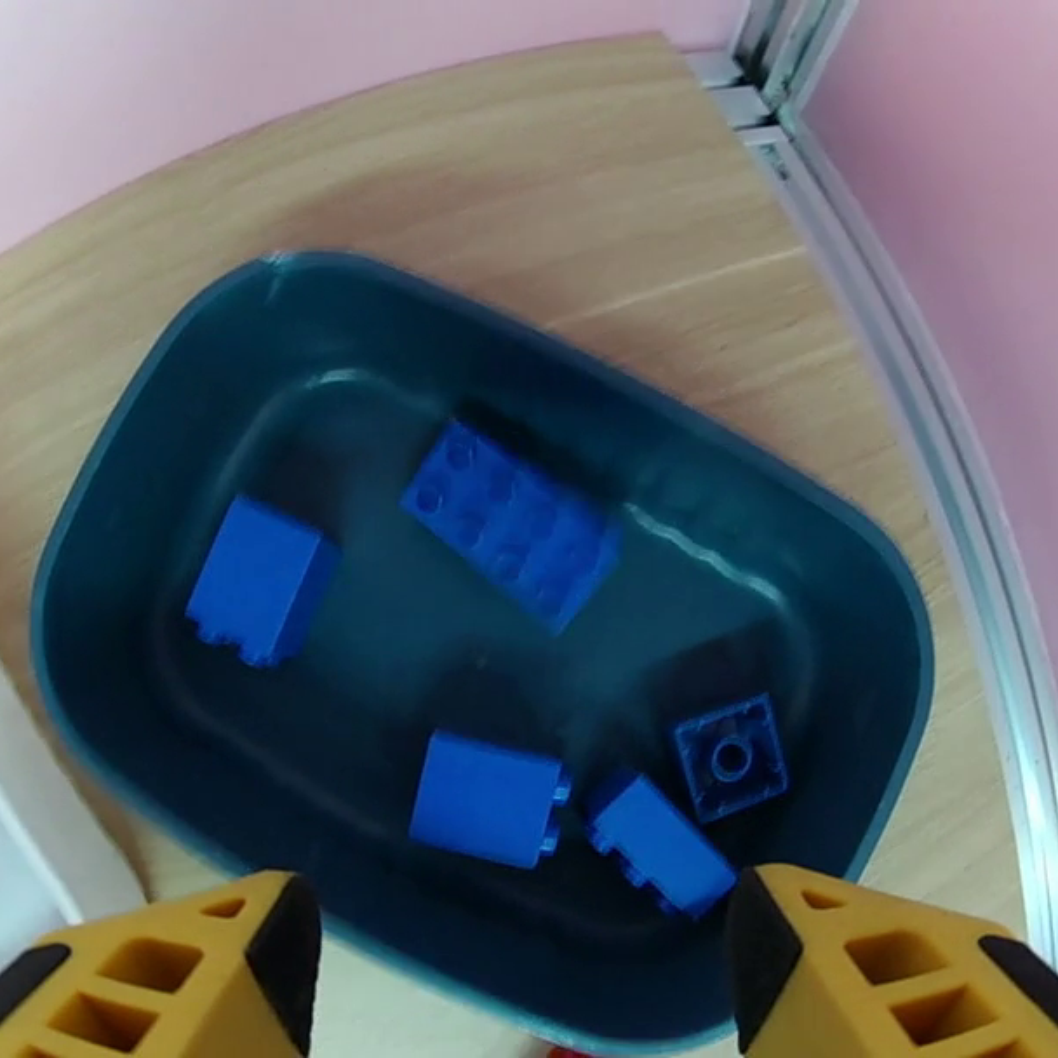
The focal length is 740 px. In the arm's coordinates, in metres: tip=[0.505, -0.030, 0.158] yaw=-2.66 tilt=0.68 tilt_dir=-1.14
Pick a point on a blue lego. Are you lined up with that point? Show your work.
Blue lego: pixel (488, 799)
Spot straight below the gripper: (507, 802)
Gap right in the image ≈ -0.005 m
Gap up in the image ≈ 0.001 m
Image right, in the arm's axes = (cos(yaw), sin(yaw)) = (cos(-2.66), sin(-2.66)) = (-0.886, -0.463)
Image up, in the arm's axes = (-sin(yaw), cos(yaw)) = (0.463, -0.886)
Move = gap right * image right + gap up * image up = -0.005 * (-0.886, -0.463) + 0.001 * (0.463, -0.886) = (0.005, 0.001) m
Goal = tip + move = (0.505, -0.030) + (0.005, 0.001) = (0.510, -0.029) m
Length of the move = sqrt(0.005^2 + 0.001^2) = 0.005 m
Lined up (within 0.02 m)? 0.005 < 0.02, so yes
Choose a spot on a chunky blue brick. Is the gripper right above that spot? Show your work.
Chunky blue brick: pixel (526, 531)
Spot straight below the gripper: (507, 802)
Gap right in the image ≈ 0.007 m
Gap up in the image ≈ 0.080 m
Image right, in the arm's axes = (cos(yaw), sin(yaw)) = (cos(-2.66), sin(-2.66)) = (-0.886, -0.463)
Image up, in the arm's axes = (-sin(yaw), cos(yaw)) = (0.463, -0.886)
Move = gap right * image right + gap up * image up = 0.007 * (-0.886, -0.463) + 0.080 * (0.463, -0.886) = (0.031, -0.074) m
Goal = tip + move = (0.505, -0.030) + (0.031, -0.074) = (0.536, -0.104) m
Length of the move = sqrt(0.031^2 + (-0.074)^2) = 0.080 m
Lined up (within 0.02 m)? 0.080 >= 0.02, so no
